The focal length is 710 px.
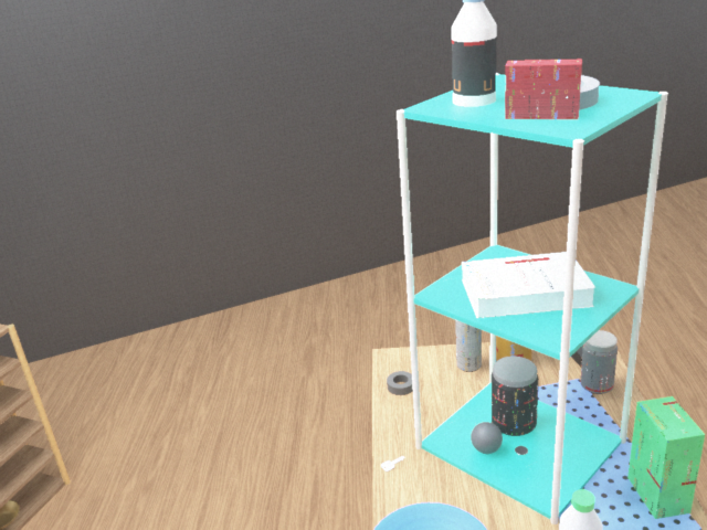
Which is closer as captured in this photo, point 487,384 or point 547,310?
point 547,310

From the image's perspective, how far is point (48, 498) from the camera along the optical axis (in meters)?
2.585

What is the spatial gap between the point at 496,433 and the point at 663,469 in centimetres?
28.0

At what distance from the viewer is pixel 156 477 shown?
2.651 meters

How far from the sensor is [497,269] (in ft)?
3.836

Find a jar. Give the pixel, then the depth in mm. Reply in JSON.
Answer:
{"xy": [599, 362], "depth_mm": 1381}

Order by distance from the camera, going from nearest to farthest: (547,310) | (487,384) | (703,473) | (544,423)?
(547,310), (544,423), (487,384), (703,473)

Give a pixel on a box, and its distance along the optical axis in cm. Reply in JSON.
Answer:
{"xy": [665, 456], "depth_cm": 107.7}

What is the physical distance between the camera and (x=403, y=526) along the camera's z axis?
1.156m

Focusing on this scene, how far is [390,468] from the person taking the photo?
1.284 meters

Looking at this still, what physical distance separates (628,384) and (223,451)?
187.1 centimetres

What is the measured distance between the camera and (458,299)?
1.163 m

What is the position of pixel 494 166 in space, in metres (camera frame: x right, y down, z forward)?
(0.247, -0.173, 1.252)

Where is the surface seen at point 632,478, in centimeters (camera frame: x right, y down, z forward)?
(47.0, 36.0, 120.2)

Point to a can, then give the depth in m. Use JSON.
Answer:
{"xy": [468, 347], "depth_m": 1.488}

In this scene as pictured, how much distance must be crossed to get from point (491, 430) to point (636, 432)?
241mm

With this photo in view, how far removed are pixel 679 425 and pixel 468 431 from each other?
0.386 meters

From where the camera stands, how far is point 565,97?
3.017 ft

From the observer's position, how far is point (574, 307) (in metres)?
1.110

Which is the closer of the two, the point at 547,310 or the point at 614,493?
the point at 547,310
